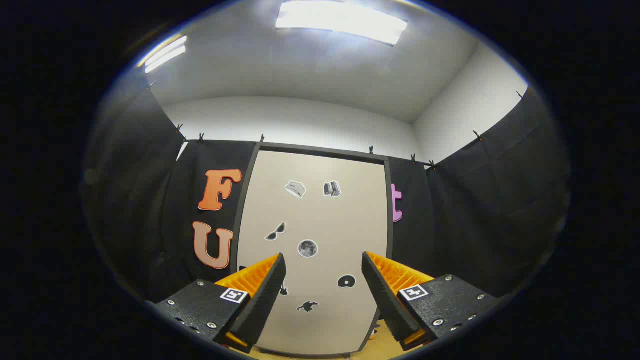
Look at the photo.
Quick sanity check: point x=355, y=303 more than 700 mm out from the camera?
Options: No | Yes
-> No
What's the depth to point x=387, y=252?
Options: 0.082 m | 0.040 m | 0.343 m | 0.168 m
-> 0.343 m
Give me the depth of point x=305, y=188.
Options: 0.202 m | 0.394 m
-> 0.394 m
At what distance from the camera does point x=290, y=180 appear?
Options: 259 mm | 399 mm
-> 399 mm
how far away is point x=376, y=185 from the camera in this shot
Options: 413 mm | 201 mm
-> 413 mm
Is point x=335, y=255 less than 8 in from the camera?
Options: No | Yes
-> No
